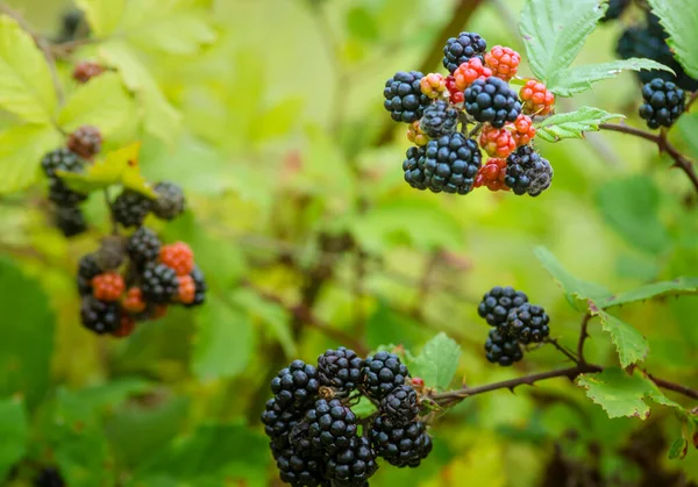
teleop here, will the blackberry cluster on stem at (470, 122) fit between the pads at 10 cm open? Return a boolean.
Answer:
True
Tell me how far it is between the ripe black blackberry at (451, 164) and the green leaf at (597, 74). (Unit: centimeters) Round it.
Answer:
~5 cm
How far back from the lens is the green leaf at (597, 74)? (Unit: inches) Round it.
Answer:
About 12 in from the camera.
